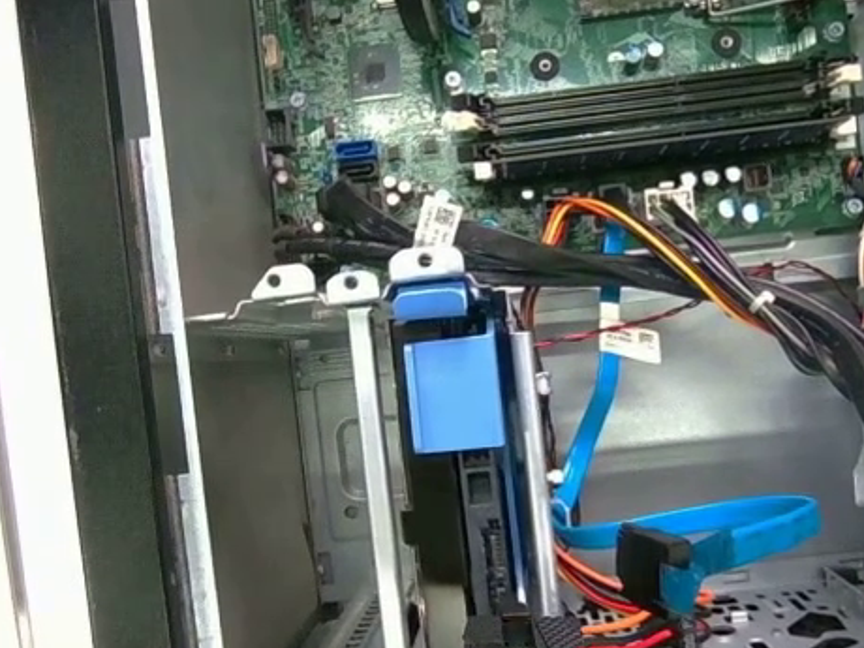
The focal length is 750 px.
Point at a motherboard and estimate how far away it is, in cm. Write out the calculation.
Pixel: (502, 57)
Endpoints: (262, 71), (857, 71)
Size in the image = 857 - 262 = 595 px
Real size ≈ 24.1 cm
Depth = focal length · real size / size in the image = 750 · 24.1 / 595 = 30.4 cm
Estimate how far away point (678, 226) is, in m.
0.270
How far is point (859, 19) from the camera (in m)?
0.312
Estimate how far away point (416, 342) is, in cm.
17.7
